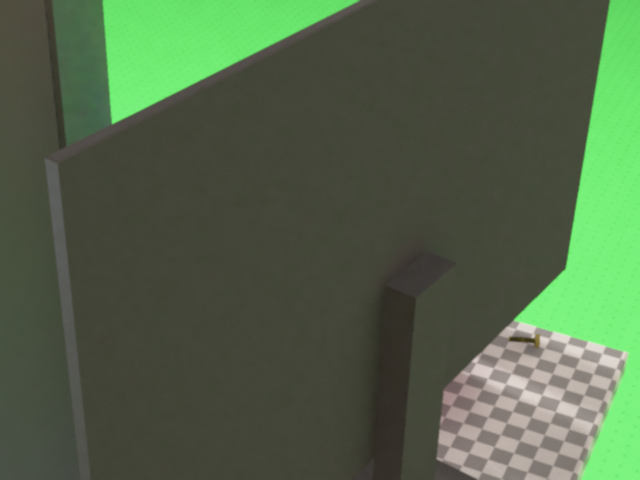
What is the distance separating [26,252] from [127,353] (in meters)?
0.099

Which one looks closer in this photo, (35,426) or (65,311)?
(65,311)

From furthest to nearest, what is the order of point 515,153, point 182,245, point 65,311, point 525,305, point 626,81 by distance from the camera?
point 626,81, point 525,305, point 515,153, point 182,245, point 65,311

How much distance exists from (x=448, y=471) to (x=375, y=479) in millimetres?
156

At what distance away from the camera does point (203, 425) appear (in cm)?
69.2

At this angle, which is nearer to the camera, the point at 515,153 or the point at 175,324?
the point at 175,324

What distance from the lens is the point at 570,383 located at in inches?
46.53

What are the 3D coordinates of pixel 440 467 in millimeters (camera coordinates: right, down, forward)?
(107, 202, 1062)

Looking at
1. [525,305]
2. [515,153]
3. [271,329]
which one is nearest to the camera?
[271,329]

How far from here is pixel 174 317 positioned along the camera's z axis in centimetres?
63.1

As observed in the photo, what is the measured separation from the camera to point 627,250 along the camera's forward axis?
2.701m

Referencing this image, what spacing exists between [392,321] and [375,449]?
12.4 cm

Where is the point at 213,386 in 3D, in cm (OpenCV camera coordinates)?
(-6.1, 8.4, 68.6)

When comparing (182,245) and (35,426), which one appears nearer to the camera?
(182,245)

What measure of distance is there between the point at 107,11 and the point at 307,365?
3.230m

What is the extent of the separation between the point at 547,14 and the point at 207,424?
419 mm

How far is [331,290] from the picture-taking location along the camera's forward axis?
2.510ft

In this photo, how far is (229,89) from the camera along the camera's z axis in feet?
1.976

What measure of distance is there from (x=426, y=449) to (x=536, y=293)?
0.235 meters

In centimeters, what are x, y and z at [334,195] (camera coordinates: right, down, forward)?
(0.9, -2.7, 72.7)

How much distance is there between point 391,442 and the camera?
0.891m

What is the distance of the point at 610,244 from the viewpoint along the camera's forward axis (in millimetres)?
2721

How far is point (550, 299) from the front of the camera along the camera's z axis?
253.0 centimetres
